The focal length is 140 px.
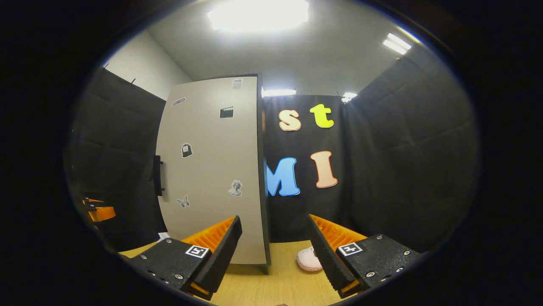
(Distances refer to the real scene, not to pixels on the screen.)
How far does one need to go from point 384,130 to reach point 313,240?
0.819m

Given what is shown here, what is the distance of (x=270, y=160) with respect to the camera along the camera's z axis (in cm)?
97.8

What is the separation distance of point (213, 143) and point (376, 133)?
889 mm

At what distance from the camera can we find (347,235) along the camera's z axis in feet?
0.281

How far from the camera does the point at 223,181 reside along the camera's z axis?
0.374 meters

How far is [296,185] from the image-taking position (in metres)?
0.898

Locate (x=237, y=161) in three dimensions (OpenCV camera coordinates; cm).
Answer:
(-10.1, 1.7, 38.7)

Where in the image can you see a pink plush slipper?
(309, 259)

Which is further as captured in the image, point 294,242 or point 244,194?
point 294,242

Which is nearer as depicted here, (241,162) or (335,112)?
(241,162)

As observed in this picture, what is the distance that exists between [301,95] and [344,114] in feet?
1.531

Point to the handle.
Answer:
(157, 175)

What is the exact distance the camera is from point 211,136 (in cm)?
39.2

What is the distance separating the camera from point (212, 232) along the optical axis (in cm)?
10.1

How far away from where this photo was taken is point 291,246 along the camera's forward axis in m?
0.598

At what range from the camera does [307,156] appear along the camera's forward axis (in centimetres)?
95.6

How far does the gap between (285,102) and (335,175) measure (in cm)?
84.8

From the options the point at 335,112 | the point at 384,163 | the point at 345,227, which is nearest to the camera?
the point at 384,163

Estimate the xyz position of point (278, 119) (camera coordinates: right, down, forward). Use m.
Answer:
(0.049, -0.349, 1.106)
